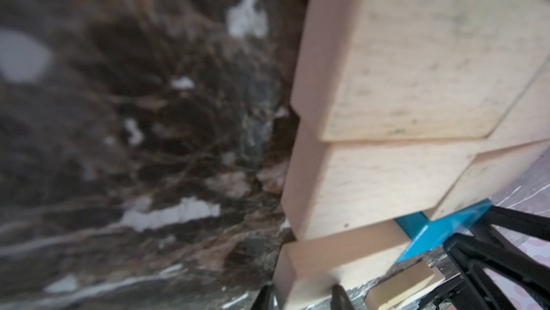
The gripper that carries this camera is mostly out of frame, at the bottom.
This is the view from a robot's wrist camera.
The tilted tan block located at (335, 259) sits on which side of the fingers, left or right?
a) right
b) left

a

